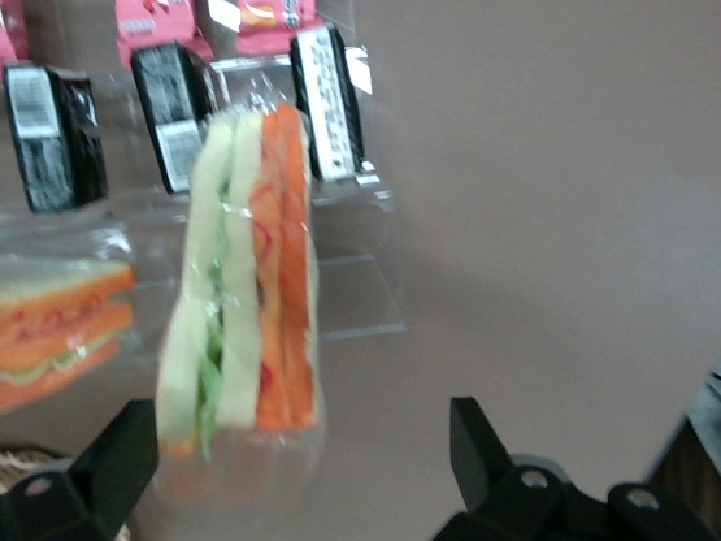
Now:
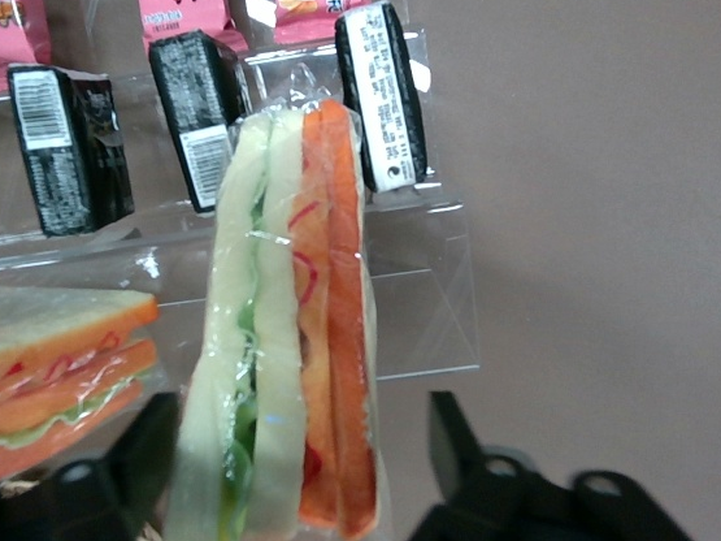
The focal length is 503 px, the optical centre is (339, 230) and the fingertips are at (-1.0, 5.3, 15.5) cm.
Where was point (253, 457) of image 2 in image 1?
[221, 371]
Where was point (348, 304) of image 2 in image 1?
[295, 262]
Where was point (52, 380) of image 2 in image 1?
[47, 329]
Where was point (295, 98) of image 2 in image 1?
[256, 101]
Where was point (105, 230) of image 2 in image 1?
[84, 211]
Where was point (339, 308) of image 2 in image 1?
[288, 265]
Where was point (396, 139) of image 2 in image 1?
[339, 138]
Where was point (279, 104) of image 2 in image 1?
[243, 106]
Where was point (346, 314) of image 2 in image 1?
[293, 269]
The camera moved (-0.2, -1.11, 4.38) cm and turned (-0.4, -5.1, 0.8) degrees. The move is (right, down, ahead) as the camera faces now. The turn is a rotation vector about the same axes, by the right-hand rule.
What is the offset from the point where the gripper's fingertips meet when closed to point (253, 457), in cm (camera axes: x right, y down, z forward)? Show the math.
In image 1: (221, 371)
Lens distortion: small
With the camera's turn undone = (221, 371) rotated by (0.4, 5.1, -0.8) degrees = (269, 366)
Parallax in y = 366 - 457 = -91 px
Pixels from centre = 366 - 230 = 136 px
Depth = (focal length * move down - pixels from centre * move ahead) / parallax = (503 * (-1.11) - 136 * 4.38) / (-91) = (-558.33 - 595.68) / (-91) = -1154.01 / (-91) = 12.7 cm
Right of the camera = (x - centre x) * depth / focal length = (253 - 339) * 12.7 / 503 = -2.2 cm
Down from the camera = (y - centre y) * depth / focal length = (457 - 230) * 12.7 / 503 = 5.7 cm
From the fingertips = (right, down, depth) - fingertips = (-2.2, 5.7, 12.7) - (-1.0, 5.3, 15.5) = (-1.2, 0.4, -2.8) cm
Between the fingers? maybe
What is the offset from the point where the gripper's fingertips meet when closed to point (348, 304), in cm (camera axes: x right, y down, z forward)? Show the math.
In image 1: (295, 262)
Lens distortion: small
With the camera's turn undone = (295, 262) rotated by (0.4, 5.1, -0.8) degrees = (340, 259)
Parallax in y = 259 - 304 = -45 px
Pixels from centre = 259 - 230 = 29 px
Depth = (focal length * move down - pixels from centre * move ahead) / parallax = (503 * (-1.11) - 29 * 4.38) / (-45) = (-558.33 - 127.02) / (-45) = -685.35 / (-45) = 15.2 cm
Right of the camera = (x - centre x) * depth / focal length = (348 - 339) * 15.2 / 503 = 0.3 cm
Down from the camera = (y - centre y) * depth / focal length = (304 - 230) * 15.2 / 503 = 2.2 cm
From the fingertips = (right, down, depth) - fingertips = (0.3, 2.2, 15.2) - (-1.0, 5.3, 15.5) = (1.3, -3.1, -0.3) cm
Between the fingers? no
